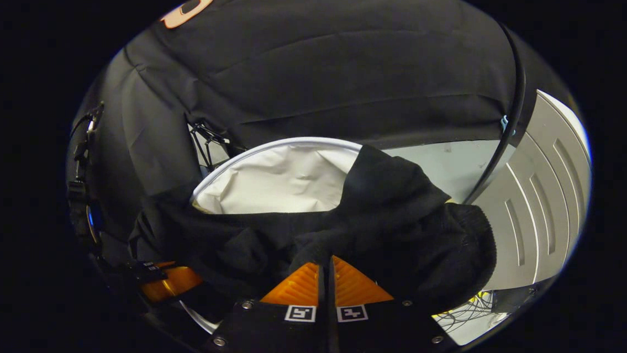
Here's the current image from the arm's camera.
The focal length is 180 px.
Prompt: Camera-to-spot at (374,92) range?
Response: approximately 65.2 cm

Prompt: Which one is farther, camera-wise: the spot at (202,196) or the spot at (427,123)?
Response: the spot at (427,123)

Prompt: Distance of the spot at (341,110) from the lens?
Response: approximately 75.0 cm

